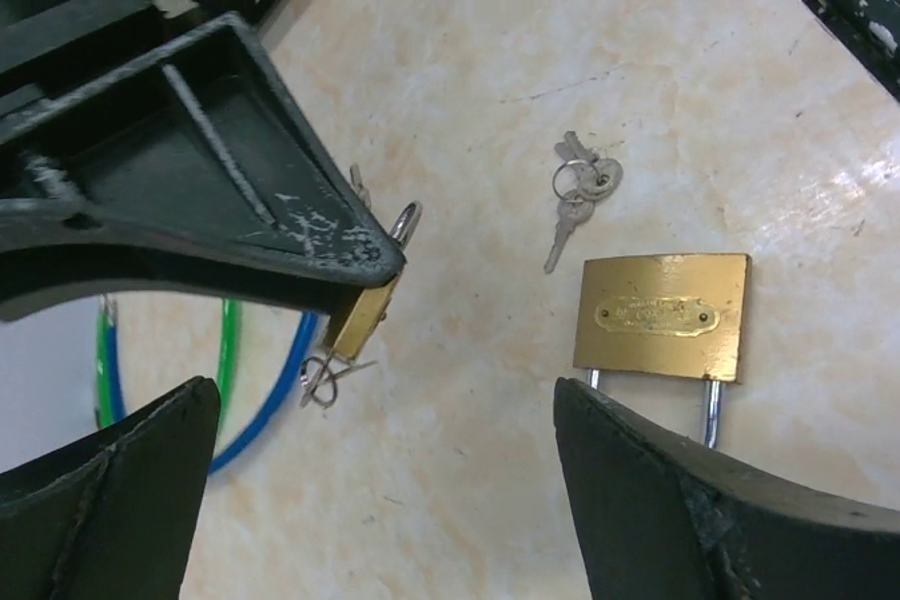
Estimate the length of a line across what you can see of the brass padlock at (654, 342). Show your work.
Actual size ~ 6.4 cm
Edge pixels: (576, 334), (739, 352)
Size in pixels = sqrt((739 - 576)**2 + (352 - 334)**2) = 164 px
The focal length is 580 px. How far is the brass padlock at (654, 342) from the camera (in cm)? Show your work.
Depth = focal length * actual size / size in pixels = 580 * 6.4 / 164 = 22.6 cm
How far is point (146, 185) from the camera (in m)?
0.142
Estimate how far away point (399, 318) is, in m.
0.363
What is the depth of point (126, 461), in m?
0.096
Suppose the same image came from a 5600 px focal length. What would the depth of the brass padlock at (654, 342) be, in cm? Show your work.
Depth = focal length * actual size / size in pixels = 5600 * 6.4 / 164 = 218.5 cm
